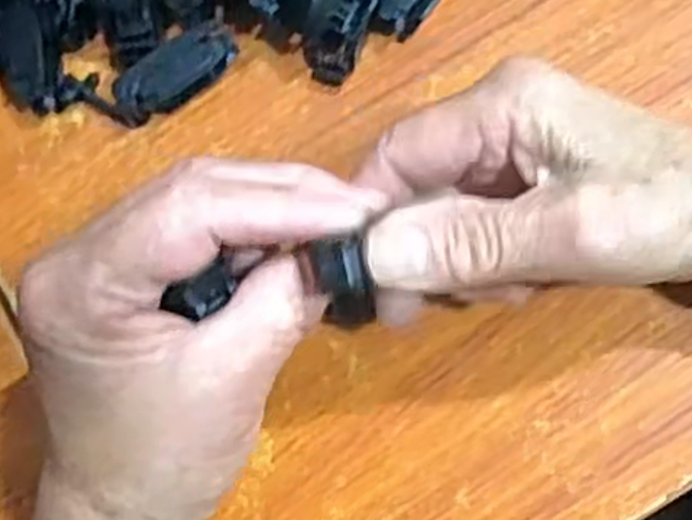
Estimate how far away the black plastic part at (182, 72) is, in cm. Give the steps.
Opposite edges: (120, 110), (231, 34)
Physical size ≈ 5.1 cm
Size in pixels = √((231 - 120)² + (110 - 34)²) = 135 px
Focal length ≈ 960 px
Distance = focal length · physical size / size in pixels = 960 · 5.1 / 135 = 36.3 cm
